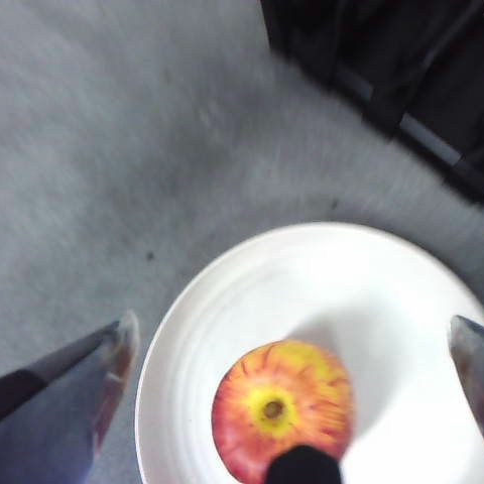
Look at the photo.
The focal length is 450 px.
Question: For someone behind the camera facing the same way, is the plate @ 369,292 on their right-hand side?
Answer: Yes

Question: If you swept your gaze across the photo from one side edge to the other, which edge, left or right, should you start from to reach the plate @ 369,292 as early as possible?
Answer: Right

